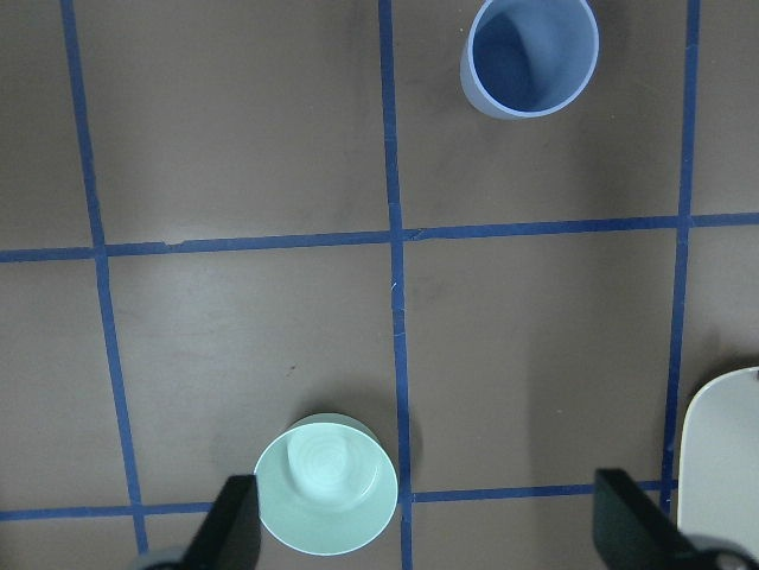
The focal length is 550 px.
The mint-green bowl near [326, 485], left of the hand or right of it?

Left.

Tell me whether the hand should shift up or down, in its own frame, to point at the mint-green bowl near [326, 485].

Down.

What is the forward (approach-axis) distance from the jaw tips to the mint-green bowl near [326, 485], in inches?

12.5 inches.

